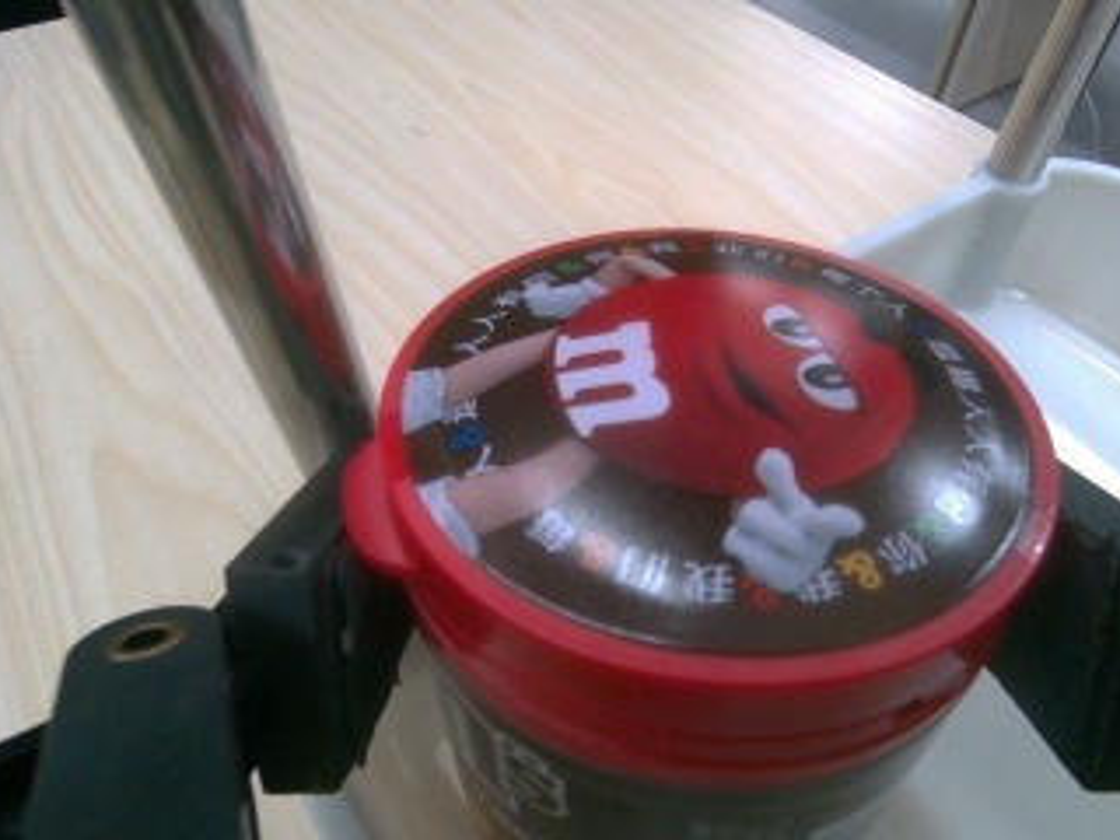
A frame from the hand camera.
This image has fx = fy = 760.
depth from camera for the red lid at x=701, y=481
(in metres) Round it. The red lid at x=701, y=481 lies at roughly 0.07 metres from the camera.
How wide do my fingers need to spread to hold the red lid at x=701, y=481, in metres? Round it. To fit around the red lid at x=701, y=481, the fingers should spread 0.06 metres.
